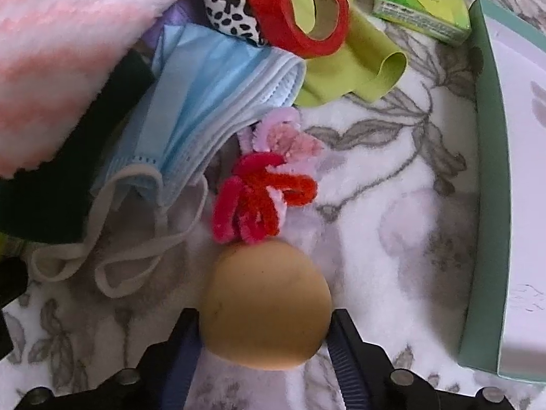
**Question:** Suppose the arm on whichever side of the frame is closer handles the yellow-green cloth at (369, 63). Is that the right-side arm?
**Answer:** Yes

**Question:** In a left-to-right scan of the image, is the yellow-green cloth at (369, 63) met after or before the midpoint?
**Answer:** After

